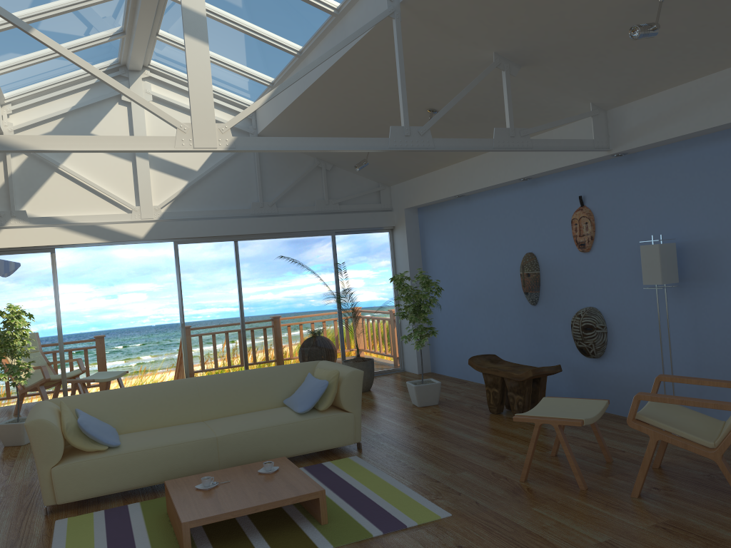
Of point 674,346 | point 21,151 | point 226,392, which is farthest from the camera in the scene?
point 226,392

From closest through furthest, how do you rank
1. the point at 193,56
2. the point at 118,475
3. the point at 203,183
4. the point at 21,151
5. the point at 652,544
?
the point at 652,544 < the point at 21,151 < the point at 193,56 < the point at 118,475 < the point at 203,183

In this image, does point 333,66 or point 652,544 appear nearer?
point 652,544

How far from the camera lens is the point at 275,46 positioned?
6074 millimetres

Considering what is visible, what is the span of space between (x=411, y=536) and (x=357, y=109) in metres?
4.28

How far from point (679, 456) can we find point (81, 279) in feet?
39.3

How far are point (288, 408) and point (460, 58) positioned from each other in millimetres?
3101

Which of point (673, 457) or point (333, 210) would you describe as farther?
point (333, 210)

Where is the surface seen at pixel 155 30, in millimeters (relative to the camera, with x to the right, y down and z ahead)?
(-2116, -2463, 6395)

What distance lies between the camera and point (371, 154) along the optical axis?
758cm

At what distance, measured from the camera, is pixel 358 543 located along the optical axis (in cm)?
336

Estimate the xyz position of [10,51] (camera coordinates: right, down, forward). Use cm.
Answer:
(-321, -201, 572)

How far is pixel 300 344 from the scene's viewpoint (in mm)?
8134

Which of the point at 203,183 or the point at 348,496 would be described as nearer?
the point at 348,496

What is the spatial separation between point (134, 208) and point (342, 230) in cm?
259

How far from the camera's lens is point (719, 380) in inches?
154

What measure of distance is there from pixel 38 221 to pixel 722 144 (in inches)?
259

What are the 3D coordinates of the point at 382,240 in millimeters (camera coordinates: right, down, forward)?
(240, -466, 8703)

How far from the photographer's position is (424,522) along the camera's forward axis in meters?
3.55

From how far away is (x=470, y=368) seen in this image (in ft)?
24.9

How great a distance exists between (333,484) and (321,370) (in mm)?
1208

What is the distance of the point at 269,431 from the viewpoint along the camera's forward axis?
4744 mm

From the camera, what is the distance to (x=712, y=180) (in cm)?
450
